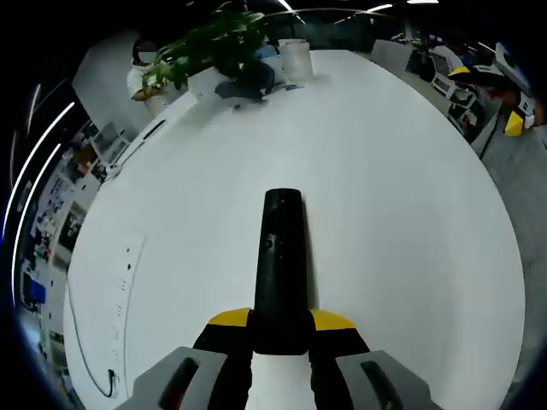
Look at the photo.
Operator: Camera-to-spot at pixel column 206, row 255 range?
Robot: approximately 185 mm
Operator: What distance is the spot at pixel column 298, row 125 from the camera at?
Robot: approximately 276 mm
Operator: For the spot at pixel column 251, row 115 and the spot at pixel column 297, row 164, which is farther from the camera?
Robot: the spot at pixel column 251, row 115
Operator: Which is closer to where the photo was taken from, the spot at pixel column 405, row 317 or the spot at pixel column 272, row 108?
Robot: the spot at pixel column 405, row 317
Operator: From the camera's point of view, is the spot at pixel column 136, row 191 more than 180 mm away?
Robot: yes
